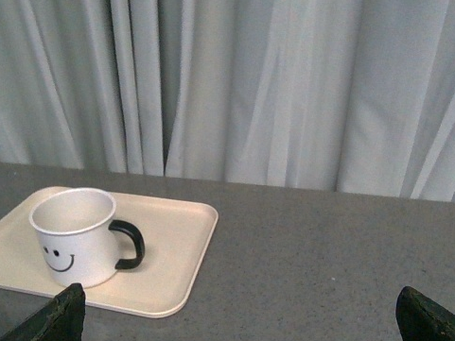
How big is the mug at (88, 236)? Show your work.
Physical span ≈ 12.1 cm
Opposite edges: (69, 189), (106, 280)
Apparent span = √((106 − 69)² + (280 − 189)²) = 98 px
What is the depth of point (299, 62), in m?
0.527
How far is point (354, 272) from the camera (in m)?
0.467
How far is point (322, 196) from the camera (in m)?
0.634
